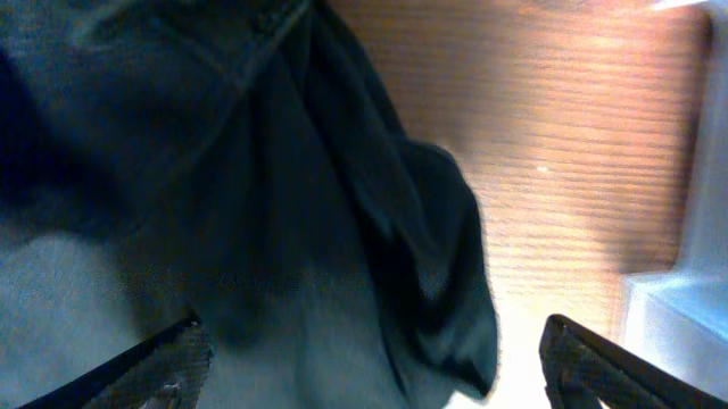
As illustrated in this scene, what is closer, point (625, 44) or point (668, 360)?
point (625, 44)

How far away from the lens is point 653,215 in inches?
5.59

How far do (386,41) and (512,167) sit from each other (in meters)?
0.063

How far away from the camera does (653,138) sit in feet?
0.439

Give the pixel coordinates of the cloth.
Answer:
[375,364]

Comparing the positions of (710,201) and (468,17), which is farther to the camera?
(710,201)

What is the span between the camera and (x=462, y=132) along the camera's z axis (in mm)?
130

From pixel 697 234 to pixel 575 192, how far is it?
0.186 feet

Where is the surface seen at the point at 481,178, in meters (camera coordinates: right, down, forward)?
(0.042, -0.010, 0.135)

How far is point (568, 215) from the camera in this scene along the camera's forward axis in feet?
0.460

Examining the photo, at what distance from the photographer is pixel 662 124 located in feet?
0.435

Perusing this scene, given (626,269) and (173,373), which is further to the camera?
(626,269)

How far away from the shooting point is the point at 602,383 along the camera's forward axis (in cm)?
7.0

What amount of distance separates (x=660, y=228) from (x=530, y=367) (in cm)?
7.7

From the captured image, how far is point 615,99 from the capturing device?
0.425ft

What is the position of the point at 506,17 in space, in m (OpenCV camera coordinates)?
(0.046, -0.062, 0.120)

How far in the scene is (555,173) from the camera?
0.135 meters

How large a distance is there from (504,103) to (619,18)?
46 mm
